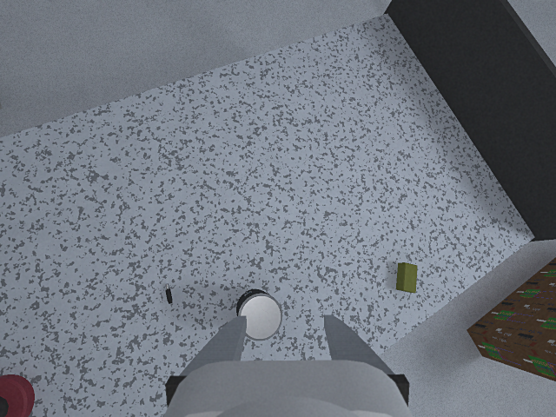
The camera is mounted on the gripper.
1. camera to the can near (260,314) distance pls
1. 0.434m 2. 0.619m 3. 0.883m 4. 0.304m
1
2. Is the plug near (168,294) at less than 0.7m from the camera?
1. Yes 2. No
1
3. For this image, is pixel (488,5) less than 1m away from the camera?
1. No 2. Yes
2
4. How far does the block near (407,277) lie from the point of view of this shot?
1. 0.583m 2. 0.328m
1
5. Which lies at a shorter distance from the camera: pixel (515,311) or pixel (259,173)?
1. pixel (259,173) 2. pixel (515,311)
1
